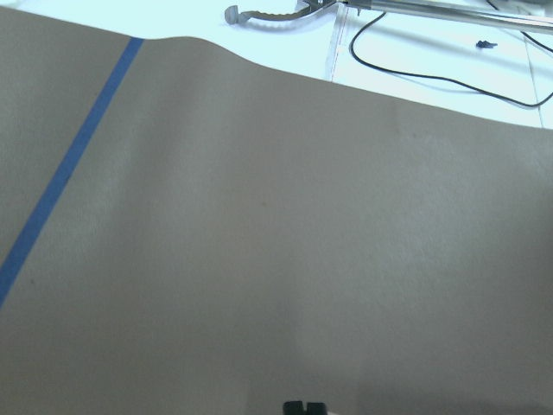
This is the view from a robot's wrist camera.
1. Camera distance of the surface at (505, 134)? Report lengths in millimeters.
302
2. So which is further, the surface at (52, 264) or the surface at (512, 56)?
surface at (512, 56)
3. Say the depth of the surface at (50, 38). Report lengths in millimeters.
295
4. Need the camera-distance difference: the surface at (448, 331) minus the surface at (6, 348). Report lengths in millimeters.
31
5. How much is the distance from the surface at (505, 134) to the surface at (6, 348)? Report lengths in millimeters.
345
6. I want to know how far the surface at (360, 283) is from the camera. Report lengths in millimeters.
231
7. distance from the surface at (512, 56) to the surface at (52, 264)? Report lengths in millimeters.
574
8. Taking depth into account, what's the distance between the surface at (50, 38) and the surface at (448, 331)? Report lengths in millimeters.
334
